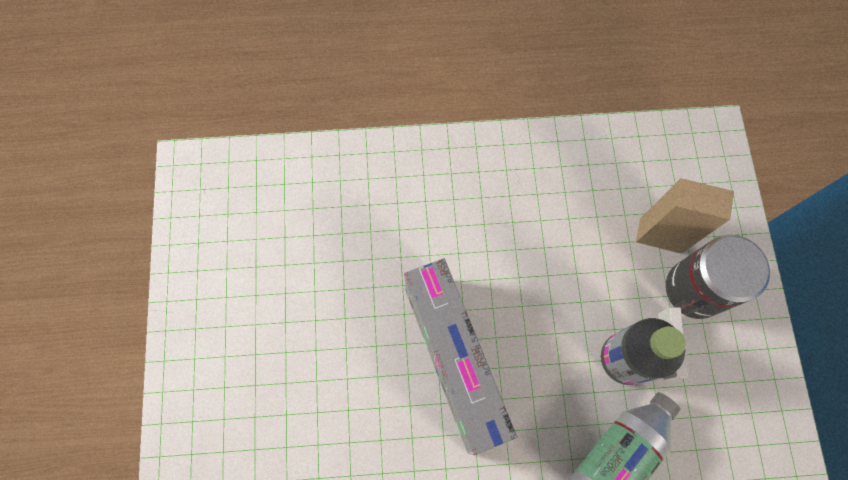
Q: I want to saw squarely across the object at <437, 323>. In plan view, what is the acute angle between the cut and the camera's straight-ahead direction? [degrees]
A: Around 69 deg.
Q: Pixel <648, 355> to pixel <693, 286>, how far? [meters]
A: Around 0.113 m.
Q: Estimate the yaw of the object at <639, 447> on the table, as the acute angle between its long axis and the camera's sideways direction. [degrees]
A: Around 48 deg.
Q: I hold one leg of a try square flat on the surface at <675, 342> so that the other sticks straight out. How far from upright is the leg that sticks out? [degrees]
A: Around 0 deg.
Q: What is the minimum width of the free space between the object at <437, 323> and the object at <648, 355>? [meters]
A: Around 0.138 m.
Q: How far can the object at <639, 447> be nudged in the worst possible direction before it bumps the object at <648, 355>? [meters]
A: Around 0.015 m.
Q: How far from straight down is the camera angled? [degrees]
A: Around 17 deg.
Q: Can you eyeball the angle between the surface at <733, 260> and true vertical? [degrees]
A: Around 90 deg.
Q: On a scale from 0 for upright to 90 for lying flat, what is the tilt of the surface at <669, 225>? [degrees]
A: Around 0 deg.
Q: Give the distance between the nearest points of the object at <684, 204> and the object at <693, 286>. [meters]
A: Around 0.009 m.
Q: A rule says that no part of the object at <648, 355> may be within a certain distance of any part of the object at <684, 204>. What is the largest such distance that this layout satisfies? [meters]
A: Around 0.113 m.
